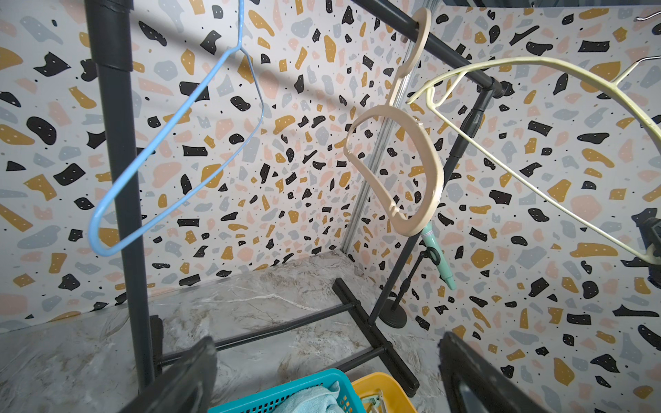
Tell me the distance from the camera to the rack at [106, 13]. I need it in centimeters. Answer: about 17.6cm
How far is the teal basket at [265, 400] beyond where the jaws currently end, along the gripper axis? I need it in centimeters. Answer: about 16.9cm
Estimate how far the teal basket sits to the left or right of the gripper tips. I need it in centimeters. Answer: left 11.1cm
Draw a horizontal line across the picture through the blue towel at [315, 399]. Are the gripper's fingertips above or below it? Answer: above
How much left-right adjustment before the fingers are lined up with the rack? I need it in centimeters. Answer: left 16.7cm
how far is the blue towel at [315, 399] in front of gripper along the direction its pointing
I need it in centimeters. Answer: about 17.7cm
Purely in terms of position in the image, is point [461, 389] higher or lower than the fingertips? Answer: lower
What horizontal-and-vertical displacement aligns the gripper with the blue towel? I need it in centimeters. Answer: left 2.0cm, then down 39.3cm
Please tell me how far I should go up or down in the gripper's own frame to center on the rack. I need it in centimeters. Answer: up 13.7cm
